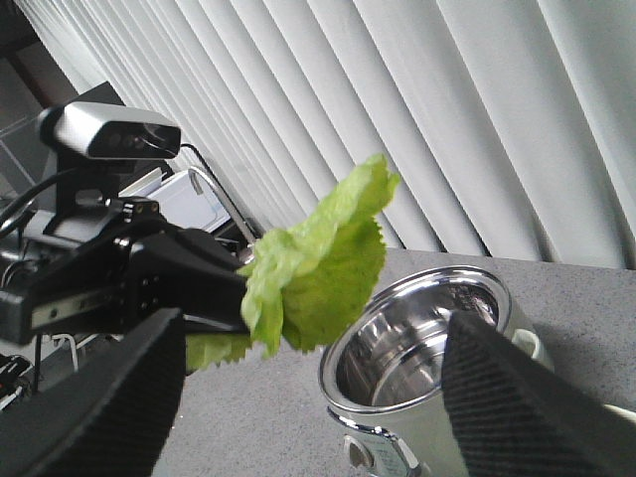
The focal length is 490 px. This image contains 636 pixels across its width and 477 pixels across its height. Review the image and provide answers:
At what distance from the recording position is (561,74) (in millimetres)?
598

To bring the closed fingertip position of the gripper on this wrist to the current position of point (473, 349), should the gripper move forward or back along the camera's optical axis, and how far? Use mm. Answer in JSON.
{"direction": "back", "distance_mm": 18}

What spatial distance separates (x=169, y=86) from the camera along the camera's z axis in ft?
5.507

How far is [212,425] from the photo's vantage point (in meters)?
0.896

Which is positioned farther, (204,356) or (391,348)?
(391,348)

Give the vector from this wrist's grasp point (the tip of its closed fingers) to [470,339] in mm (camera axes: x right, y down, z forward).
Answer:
(32, -5, -16)

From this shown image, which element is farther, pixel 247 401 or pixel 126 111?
pixel 247 401

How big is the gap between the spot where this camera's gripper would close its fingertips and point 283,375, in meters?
0.841

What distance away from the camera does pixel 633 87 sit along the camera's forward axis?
0.536 metres

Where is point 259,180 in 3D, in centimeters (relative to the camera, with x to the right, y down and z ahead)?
(-18.6, -13.5, 157.1)

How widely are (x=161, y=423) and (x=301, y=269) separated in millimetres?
123

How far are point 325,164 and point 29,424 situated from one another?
3.761 ft

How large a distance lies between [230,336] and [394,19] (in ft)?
1.970

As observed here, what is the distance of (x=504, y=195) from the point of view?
2.569 ft

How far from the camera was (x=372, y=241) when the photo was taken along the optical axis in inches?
9.40

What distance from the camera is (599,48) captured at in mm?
527

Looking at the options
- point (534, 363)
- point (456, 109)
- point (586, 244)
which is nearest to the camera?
point (534, 363)

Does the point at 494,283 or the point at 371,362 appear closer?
the point at 494,283

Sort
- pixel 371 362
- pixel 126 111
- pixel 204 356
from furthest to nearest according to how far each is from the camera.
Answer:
1. pixel 371 362
2. pixel 126 111
3. pixel 204 356

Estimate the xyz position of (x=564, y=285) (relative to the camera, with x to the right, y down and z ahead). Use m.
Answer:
(0.358, 0.092, 0.719)

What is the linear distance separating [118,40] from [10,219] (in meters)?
1.720

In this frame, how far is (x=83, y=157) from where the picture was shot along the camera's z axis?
284 millimetres

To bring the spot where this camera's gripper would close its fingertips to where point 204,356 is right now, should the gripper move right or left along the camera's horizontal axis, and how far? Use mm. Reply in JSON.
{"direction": "left", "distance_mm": 59}

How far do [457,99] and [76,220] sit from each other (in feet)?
1.995

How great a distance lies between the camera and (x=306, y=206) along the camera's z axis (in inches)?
55.86

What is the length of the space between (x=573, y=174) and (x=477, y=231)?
0.777 ft

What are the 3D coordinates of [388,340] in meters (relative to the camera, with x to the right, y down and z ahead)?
(0.094, 0.158, 0.660)
